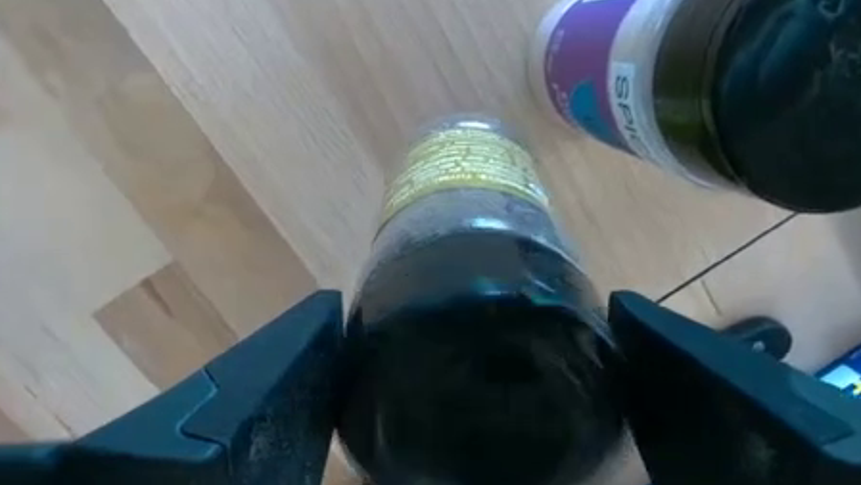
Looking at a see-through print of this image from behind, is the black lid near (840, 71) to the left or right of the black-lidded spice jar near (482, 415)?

Left.

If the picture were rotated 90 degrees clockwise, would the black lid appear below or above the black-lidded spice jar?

Below.

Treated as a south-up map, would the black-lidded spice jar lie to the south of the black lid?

No.

